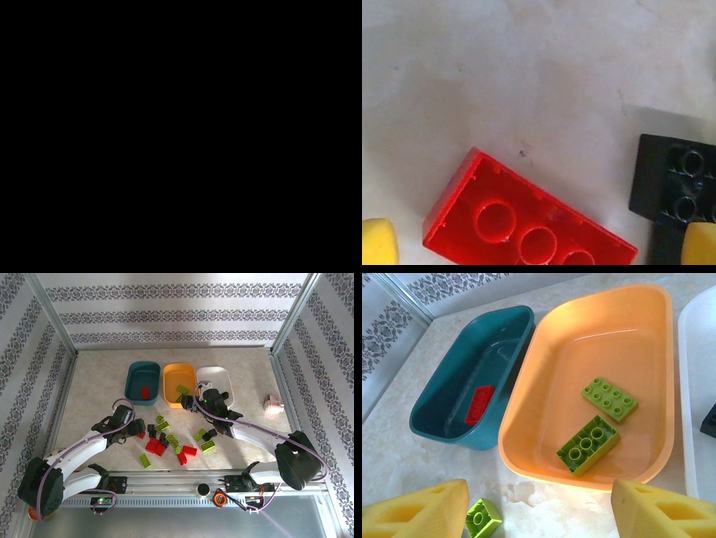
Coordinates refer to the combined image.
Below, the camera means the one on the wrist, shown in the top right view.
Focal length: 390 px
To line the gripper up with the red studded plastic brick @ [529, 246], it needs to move 4 mm left.
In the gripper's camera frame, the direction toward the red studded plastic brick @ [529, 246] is down.
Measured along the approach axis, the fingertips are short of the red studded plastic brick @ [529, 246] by 24 mm.
